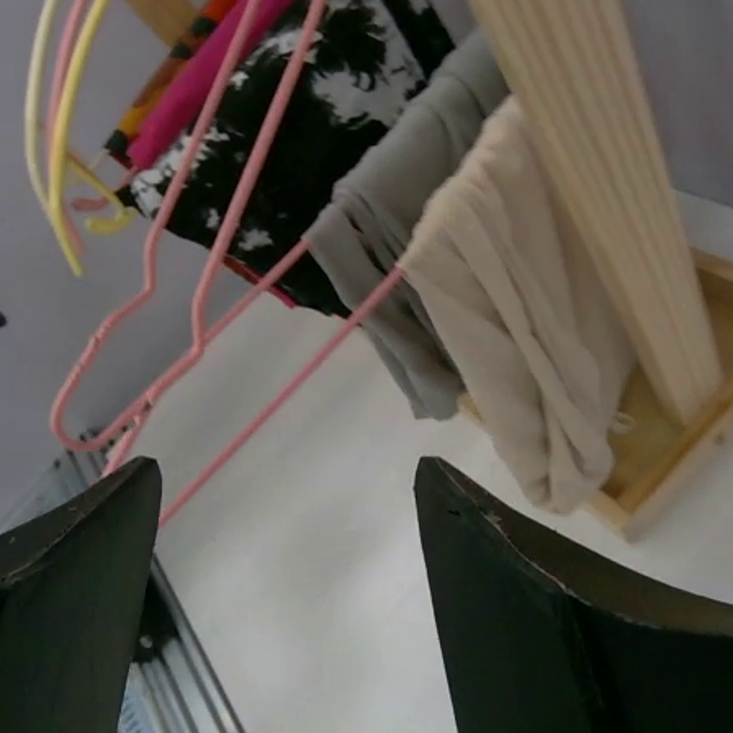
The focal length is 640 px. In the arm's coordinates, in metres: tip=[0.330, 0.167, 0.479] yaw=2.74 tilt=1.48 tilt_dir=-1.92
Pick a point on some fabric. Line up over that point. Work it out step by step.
Fabric: at (496, 262)
Going straight down, the gripper lands at: (609, 698)
Offset right in the image: about 0.037 m (measured in the arm's xy plane; from this camera angle, the point appears left of the landing spot)
Offset up in the image: about 0.161 m
Image right, in the arm's axes = (cos(yaw), sin(yaw)) = (cos(2.74), sin(2.74)) = (-0.920, 0.391)
Image up, in the arm's axes = (-sin(yaw), cos(yaw)) = (-0.391, -0.920)
Move = offset right * image right + offset up * image up = 0.037 * (-0.920, 0.391) + 0.161 * (-0.391, -0.920) = (-0.097, -0.134) m
Target = tip + move = (0.330, 0.167) + (-0.097, -0.134) = (0.233, 0.033) m
Length of the move = sqrt((-0.097)^2 + (-0.134)^2) = 0.165 m
Lined up already (within 0.02 m)? 0.165 >= 0.02, so no
